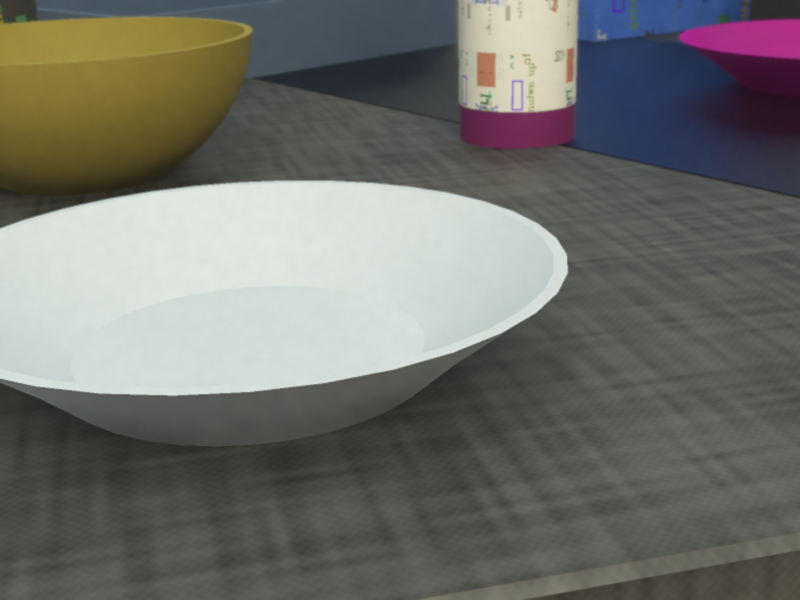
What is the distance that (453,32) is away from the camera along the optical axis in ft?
2.532

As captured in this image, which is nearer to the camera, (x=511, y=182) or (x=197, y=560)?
(x=197, y=560)

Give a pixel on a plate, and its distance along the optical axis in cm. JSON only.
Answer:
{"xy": [260, 304], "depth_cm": 28.9}

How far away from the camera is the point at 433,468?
0.213m

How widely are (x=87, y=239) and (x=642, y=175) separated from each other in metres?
0.213

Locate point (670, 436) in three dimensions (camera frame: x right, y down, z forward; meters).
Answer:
(0.053, 0.027, 0.223)

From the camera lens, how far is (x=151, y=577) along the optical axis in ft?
0.597

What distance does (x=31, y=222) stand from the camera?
29.1cm

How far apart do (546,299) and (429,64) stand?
19.05 inches

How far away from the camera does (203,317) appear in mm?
281

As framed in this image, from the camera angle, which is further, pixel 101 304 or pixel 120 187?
pixel 120 187

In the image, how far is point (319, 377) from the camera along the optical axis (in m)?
0.194

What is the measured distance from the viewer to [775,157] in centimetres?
43.8

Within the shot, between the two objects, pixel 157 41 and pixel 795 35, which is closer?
pixel 157 41

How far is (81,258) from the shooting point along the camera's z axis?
0.958ft

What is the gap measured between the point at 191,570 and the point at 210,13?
494mm

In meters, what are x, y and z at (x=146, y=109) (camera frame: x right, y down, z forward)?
(-0.086, -0.064, 0.382)

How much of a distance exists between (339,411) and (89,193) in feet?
0.760
